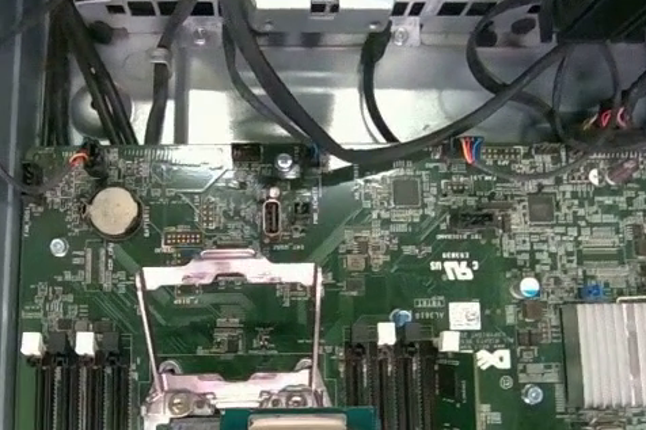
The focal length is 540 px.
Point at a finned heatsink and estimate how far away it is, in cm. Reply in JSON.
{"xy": [629, 356], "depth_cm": 21.2}
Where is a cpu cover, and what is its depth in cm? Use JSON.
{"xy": [258, 271], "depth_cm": 22.3}
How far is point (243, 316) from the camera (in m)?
0.223
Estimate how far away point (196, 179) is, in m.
0.229
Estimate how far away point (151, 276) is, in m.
0.224
